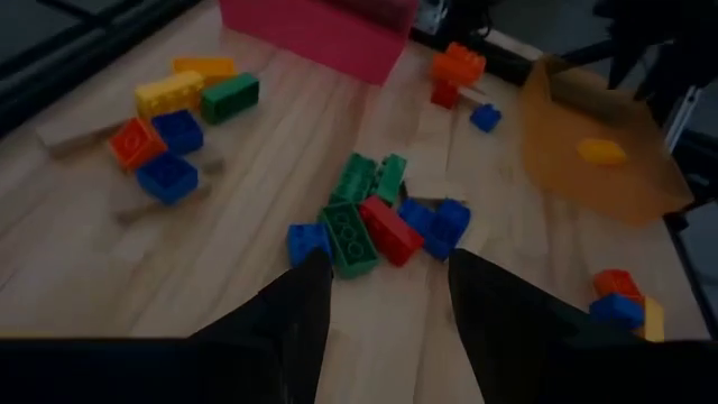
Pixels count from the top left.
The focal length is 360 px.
Of the spot at pixel (x=579, y=107) and the spot at pixel (x=328, y=174), the camera is farther from the spot at pixel (x=579, y=107).
The estimated depth of the spot at pixel (x=590, y=63) from the camera is 58.2 centimetres.
In camera coordinates, the spot at pixel (x=626, y=284) has a depth of 37.7 centimetres.
The 3D distance between the spot at pixel (x=328, y=174) and the spot at pixel (x=626, y=284) comes to 33.4 centimetres.
The estimated depth of the spot at pixel (x=269, y=309) from the camera is 6.8 centimetres.
In this image, the depth of the spot at pixel (x=519, y=356) is roughly 6.9 centimetres.
Seen from the camera, the spot at pixel (x=241, y=227) lies at a depth of 31.7 centimetres.
